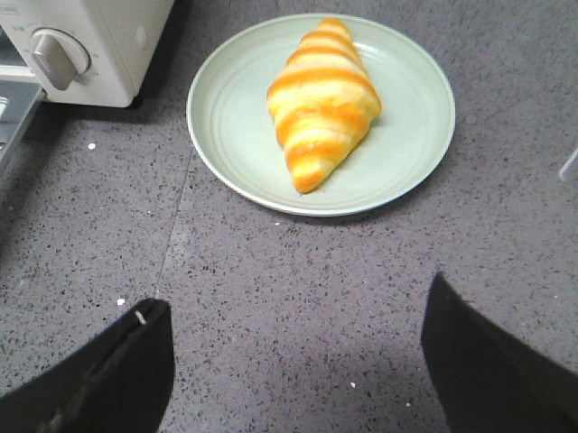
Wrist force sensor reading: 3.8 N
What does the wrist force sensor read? The wrist force sensor reads 3.8 N.
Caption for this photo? A croissant sits on a pale green plate between two dark gripper fingers.
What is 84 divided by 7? It is 12.
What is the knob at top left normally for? It is normally turned to adjust a setting on an appliance.
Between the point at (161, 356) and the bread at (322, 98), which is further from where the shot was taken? the bread at (322, 98)
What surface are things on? They are on a dark grey, speckled countertop-like surface.
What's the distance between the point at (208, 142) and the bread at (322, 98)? 8.9 centimeters
